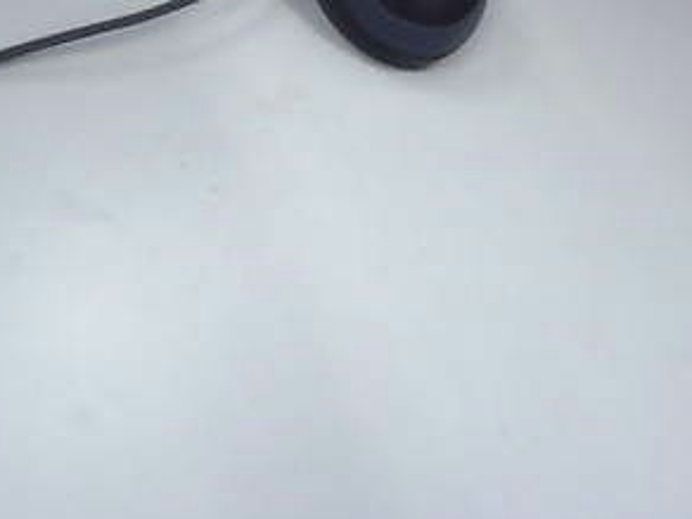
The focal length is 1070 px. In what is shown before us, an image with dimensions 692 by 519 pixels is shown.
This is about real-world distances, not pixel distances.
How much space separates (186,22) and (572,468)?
154 millimetres

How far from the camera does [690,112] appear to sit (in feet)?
1.176

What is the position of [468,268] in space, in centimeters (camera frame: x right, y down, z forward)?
(3.1, 0.2, 27.8)

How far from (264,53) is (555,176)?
0.090 meters

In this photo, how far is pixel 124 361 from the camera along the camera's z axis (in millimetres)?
222

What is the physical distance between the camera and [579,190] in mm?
313

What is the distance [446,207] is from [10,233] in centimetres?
11.6

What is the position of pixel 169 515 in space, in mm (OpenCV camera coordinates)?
(-34, 49, 206)

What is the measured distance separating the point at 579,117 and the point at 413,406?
0.430ft

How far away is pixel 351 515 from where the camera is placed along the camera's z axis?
0.730 ft

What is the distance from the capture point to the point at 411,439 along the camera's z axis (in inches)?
9.42

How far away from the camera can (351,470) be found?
229 millimetres

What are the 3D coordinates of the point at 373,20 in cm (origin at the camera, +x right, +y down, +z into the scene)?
(0.8, -6.9, 30.8)

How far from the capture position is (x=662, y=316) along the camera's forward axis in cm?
29.4

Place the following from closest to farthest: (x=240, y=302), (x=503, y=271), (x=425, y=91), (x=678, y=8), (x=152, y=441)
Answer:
(x=152, y=441), (x=240, y=302), (x=503, y=271), (x=425, y=91), (x=678, y=8)

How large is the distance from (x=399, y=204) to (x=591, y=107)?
0.298 feet

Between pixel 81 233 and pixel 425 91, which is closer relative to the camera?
pixel 81 233

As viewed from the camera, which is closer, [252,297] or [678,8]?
[252,297]

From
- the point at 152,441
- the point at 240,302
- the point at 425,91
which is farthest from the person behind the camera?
the point at 425,91

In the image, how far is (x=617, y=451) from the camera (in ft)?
0.853

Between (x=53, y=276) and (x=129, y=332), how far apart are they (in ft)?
0.068

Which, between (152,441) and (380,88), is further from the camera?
(380,88)

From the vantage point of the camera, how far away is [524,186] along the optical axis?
0.306 meters
